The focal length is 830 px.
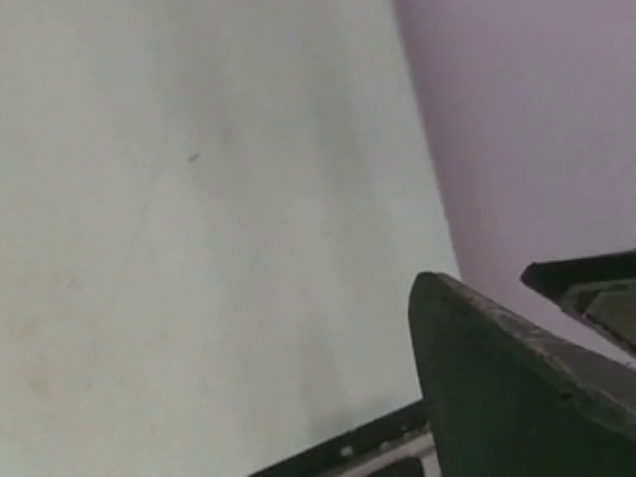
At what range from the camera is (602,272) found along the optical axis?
52.3 centimetres

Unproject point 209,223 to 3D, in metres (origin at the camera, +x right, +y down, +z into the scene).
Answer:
(-0.089, -0.013, 0.661)

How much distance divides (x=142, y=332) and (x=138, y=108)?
0.174 meters

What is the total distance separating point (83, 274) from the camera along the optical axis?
55.6 cm

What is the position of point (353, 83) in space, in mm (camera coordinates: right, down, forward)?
(33, -161, 862)

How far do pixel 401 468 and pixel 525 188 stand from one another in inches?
13.41

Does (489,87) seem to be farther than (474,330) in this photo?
Yes

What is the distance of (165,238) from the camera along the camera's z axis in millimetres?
622

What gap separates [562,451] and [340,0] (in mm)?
824

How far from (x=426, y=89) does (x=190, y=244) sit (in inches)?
17.70

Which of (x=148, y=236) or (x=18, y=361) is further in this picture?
(x=148, y=236)

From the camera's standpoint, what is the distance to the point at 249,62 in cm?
74.0

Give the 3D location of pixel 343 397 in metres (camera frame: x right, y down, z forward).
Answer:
(0.019, 0.140, 0.753)

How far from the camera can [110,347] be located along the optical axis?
56.3 cm

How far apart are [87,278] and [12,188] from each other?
0.082 metres

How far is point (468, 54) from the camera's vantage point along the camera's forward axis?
0.957 meters

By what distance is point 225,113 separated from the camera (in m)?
0.699

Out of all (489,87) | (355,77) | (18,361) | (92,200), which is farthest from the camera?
(489,87)

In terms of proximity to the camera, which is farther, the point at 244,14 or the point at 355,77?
the point at 355,77

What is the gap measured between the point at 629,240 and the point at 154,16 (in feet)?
1.722

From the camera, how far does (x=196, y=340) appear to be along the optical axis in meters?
0.629

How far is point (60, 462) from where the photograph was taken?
51.7 centimetres

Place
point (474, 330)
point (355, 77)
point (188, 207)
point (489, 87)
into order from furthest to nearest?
1. point (489, 87)
2. point (355, 77)
3. point (188, 207)
4. point (474, 330)
